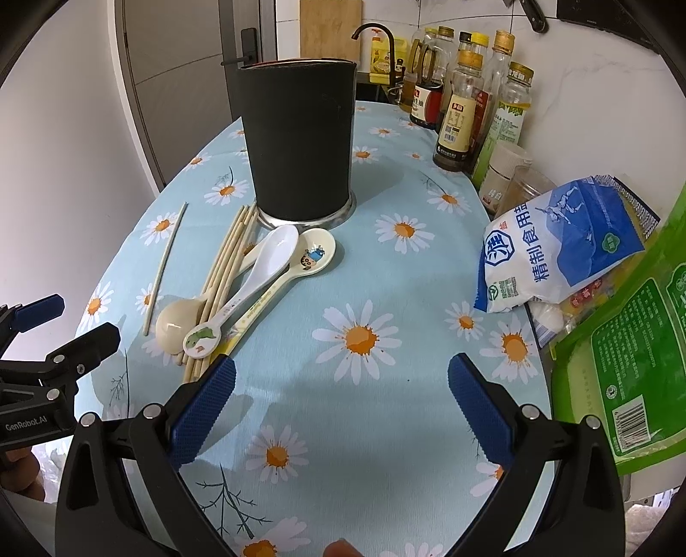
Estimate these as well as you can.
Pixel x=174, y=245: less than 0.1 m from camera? No.
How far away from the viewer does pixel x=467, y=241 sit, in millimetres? 260 mm.
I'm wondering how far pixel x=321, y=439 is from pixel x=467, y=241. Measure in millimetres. 238 mm.
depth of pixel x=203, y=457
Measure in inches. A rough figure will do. 5 in.
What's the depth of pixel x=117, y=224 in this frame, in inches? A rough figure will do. 43 in.
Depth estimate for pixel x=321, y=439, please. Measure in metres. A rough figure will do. 0.15 m.
